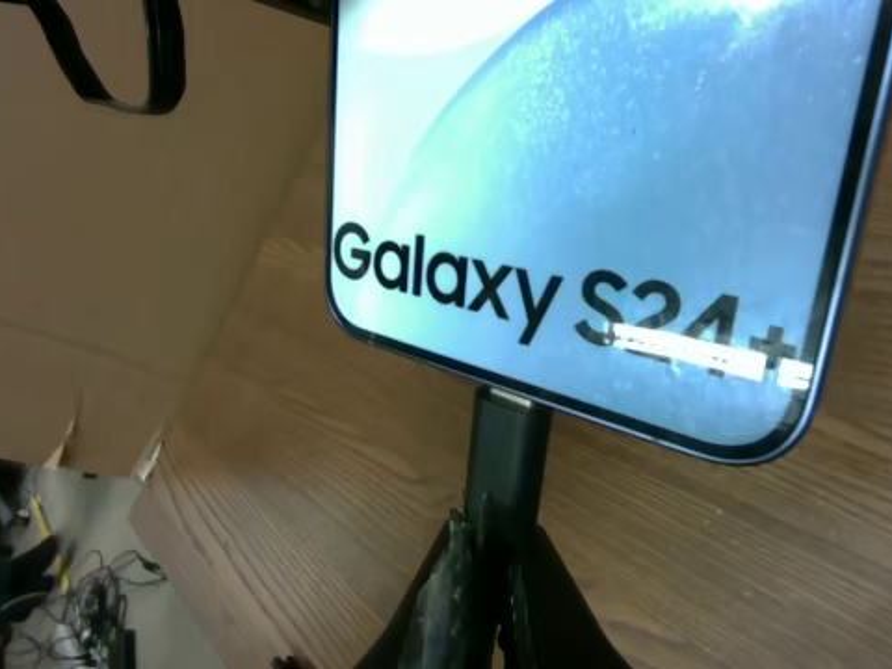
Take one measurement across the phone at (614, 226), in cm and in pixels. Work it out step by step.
True size ≈ 6.9 cm
Opposite edges: (330, 219), (857, 233)
Size in pixels = √((857 - 330)² + (233 - 219)²) = 527 px
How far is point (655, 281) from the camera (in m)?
0.07
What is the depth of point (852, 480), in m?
0.34
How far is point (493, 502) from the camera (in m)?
0.09
